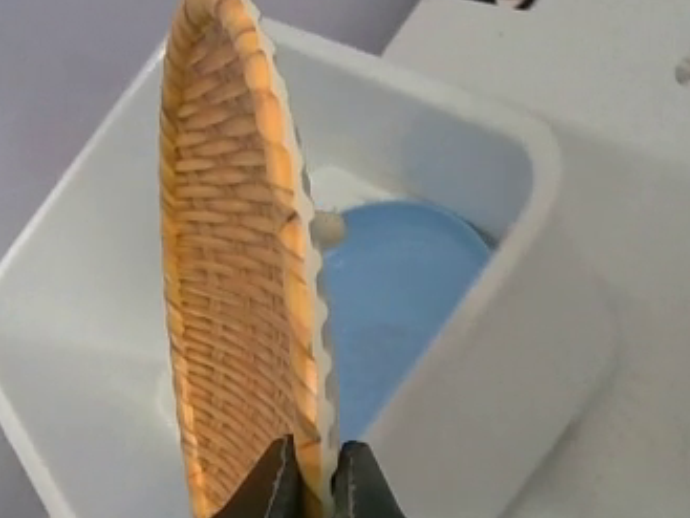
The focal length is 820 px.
Q1. hey which is further back, the spot at pixel [670, 409] or the spot at pixel [101, 298]
A1. spot at pixel [101, 298]

Q2. Estimate the real-world distance between the spot at pixel [688, 22] and the spot at pixel [19, 87]. Answer in mm. No need to be exact. Just the number.
A2. 446

Q3. Which is the more distant of the spot at pixel [688, 22] and the spot at pixel [623, 449]?
A3. spot at pixel [688, 22]

Q4. Report the depth value at the spot at pixel [508, 279]. Answer in mm. No need to be exact. Just the number.
A4. 311

Q5. From the camera's point of view, is the spot at pixel [19, 87] more than 400 millimetres away?
A5. yes

